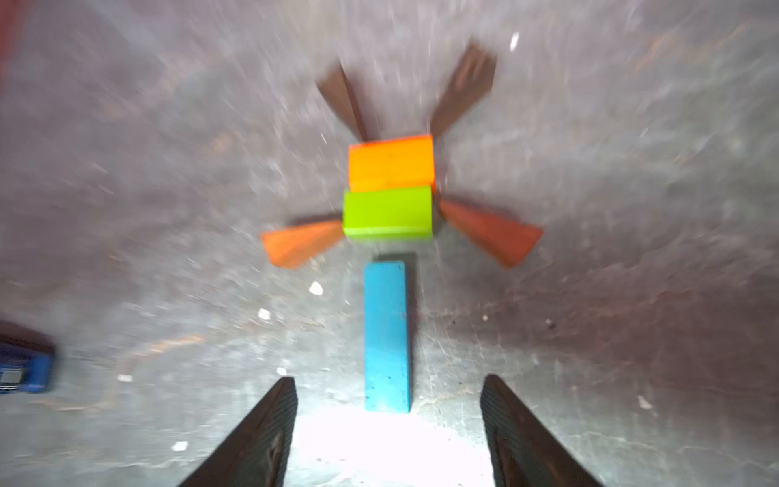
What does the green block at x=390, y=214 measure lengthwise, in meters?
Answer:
approx. 0.061 m
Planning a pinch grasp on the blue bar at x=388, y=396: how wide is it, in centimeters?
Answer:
approx. 2.9 cm
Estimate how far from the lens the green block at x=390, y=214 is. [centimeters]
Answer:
approx. 18.5 cm
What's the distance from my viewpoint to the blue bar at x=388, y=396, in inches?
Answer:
approx. 7.0 in
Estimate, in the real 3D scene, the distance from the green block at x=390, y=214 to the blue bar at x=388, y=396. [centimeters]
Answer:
approx. 11.1 cm
